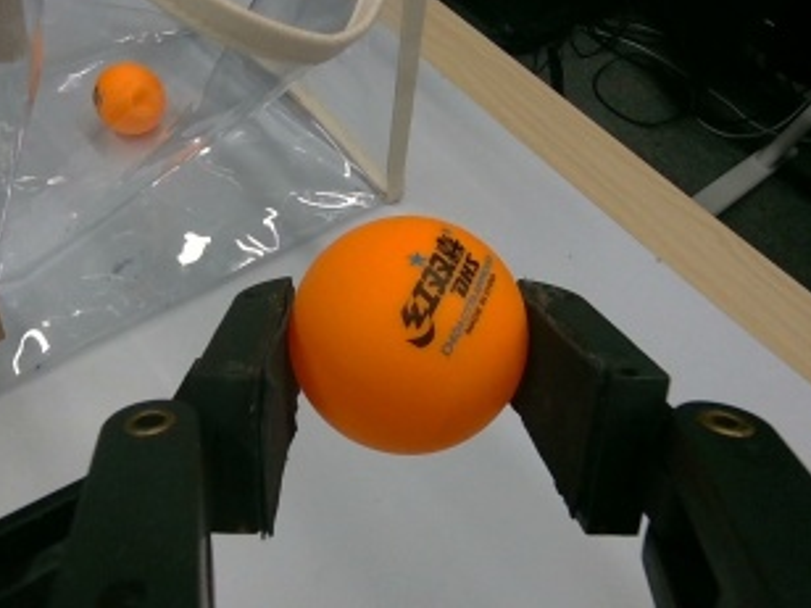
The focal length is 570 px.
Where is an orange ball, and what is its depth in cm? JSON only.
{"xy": [130, 101], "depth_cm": 31.8}
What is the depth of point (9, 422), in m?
0.244
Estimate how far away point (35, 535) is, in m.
0.064
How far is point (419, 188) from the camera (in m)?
0.356
